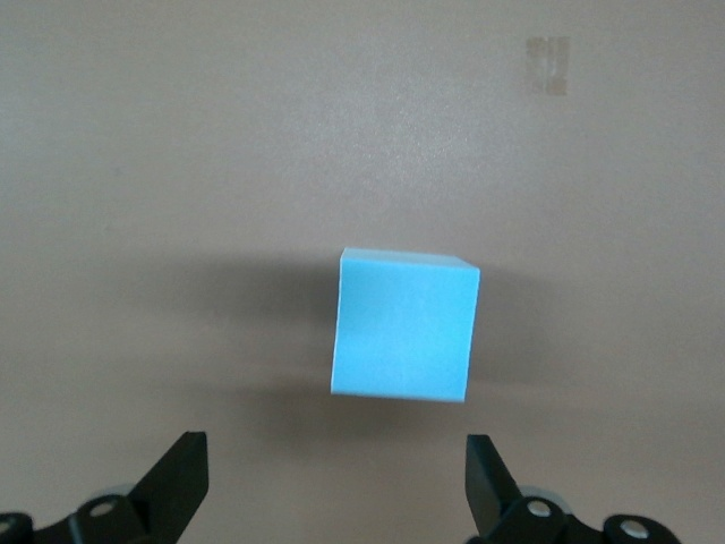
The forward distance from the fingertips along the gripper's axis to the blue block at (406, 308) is 3 centimetres.
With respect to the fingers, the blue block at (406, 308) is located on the right.
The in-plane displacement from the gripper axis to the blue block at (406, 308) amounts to 3 centimetres to the right and 5 centimetres up.
